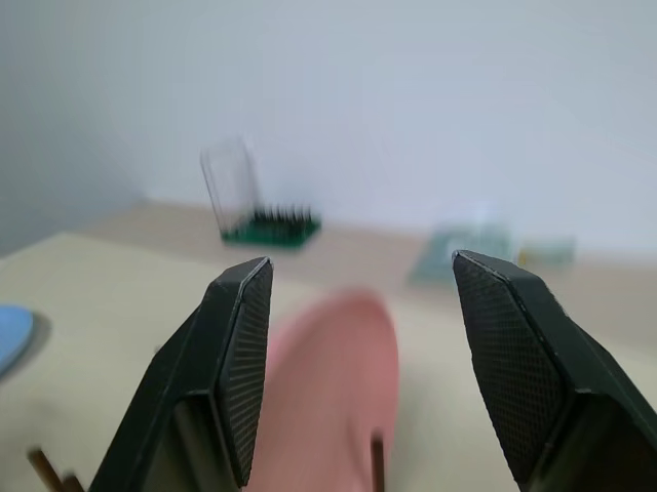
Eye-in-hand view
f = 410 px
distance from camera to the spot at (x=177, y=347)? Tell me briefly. It's roughly 0.065 m from the lens.
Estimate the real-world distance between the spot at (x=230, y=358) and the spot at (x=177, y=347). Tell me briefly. I get 0.009 m.
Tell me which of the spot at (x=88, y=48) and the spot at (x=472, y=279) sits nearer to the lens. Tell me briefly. The spot at (x=472, y=279), it seems.
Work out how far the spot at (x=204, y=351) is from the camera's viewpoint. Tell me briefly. Approximately 0.063 m.
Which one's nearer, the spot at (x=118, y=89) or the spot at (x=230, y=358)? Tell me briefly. The spot at (x=230, y=358) is closest.
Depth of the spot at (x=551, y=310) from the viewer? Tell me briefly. Maybe 0.068 m.
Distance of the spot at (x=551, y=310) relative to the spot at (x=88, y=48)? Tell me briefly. It's about 1.040 m.
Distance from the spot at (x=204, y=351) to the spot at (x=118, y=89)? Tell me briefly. Just about 0.965 m.
